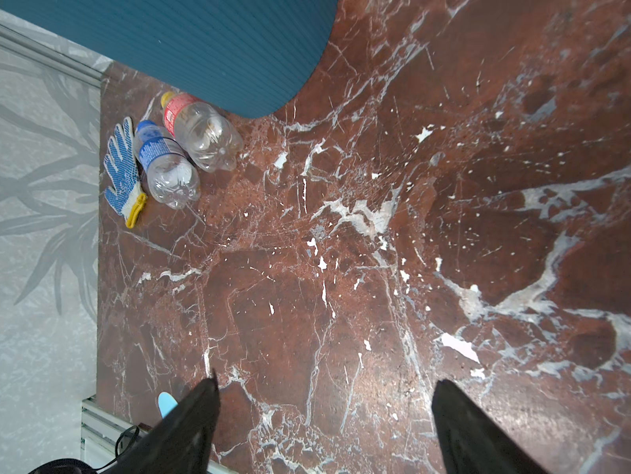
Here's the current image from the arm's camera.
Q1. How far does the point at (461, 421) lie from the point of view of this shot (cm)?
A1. Around 7.3 centimetres

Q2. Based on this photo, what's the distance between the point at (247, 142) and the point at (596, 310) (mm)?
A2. Around 353 millimetres

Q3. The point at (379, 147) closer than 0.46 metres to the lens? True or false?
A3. True

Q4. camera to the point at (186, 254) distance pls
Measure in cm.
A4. Around 40.7 centimetres

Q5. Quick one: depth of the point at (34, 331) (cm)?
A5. Around 56.7 centimetres

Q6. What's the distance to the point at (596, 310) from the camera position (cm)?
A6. Around 15.5 centimetres

